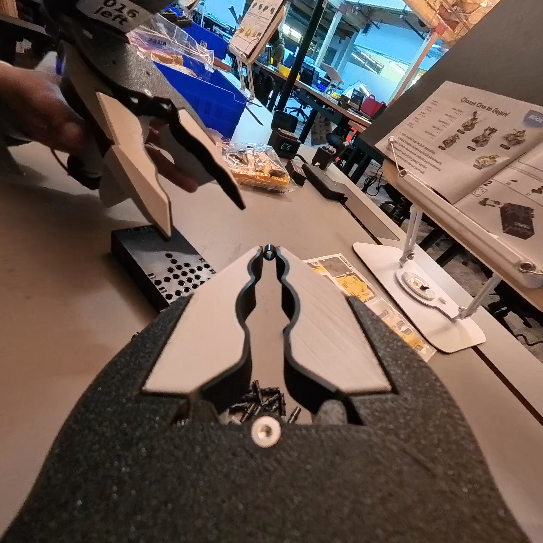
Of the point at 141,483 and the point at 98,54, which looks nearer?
the point at 141,483

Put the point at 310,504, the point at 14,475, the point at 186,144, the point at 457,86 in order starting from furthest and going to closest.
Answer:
the point at 457,86
the point at 186,144
the point at 14,475
the point at 310,504

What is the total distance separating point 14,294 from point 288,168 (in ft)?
1.73

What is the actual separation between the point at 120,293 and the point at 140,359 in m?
0.16

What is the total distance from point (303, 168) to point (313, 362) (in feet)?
2.13

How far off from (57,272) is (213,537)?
23.0 cm

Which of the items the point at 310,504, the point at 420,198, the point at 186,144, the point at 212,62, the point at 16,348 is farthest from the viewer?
the point at 212,62

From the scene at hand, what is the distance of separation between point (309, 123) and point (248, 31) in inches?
91.32

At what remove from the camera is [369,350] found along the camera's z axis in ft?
0.24

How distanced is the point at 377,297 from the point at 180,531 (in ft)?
1.20

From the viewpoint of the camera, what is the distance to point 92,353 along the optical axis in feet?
0.55

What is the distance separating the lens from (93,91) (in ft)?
0.54

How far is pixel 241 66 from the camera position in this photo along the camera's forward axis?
3.966 ft

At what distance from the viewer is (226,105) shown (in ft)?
1.57

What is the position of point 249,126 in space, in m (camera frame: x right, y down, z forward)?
(-0.065, -0.451, 0.782)

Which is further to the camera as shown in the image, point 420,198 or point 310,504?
point 420,198

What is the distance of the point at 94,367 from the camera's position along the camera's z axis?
164mm

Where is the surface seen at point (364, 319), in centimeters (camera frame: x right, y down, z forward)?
(3.2, 1.6, 8.5)

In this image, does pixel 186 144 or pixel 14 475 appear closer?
pixel 14 475

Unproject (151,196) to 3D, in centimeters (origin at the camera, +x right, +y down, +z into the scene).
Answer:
(-7.9, -5.0, 16.9)

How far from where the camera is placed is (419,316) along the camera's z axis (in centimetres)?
36.8

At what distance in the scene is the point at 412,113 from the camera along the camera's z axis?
15.79 inches

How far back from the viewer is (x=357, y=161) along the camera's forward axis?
102.41 inches
